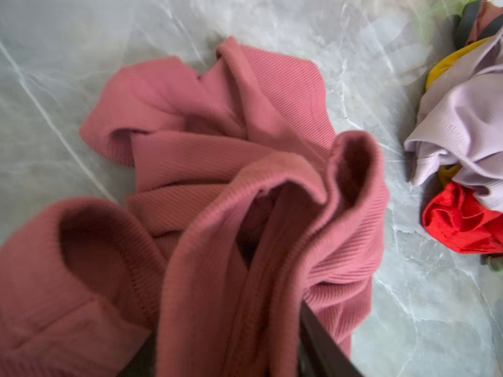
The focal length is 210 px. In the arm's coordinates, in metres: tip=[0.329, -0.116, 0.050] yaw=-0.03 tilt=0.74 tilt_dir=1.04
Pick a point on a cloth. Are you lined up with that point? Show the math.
Cloth: pixel (479, 113)
Spot straight below the gripper: (209, 285)
Offset right in the image ≈ 0.229 m
Offset up in the image ≈ 0.126 m
Image right, in the arm's axes = (cos(yaw), sin(yaw)) = (cos(-0.03), sin(-0.03)) = (1.000, -0.030)
Image up, in the arm's axes = (-sin(yaw), cos(yaw)) = (0.030, 1.000)
Move = offset right × image right + offset up × image up = 0.229 × (1.000, -0.030) + 0.126 × (0.030, 1.000) = (0.233, 0.119) m
Target = tip + move = (0.329, -0.116) + (0.233, 0.119) = (0.562, 0.003) m
Distance to move = √(0.233² + 0.119²) = 0.262 m
Lined up (within 0.02 m)? 0.262 ≥ 0.02, so no
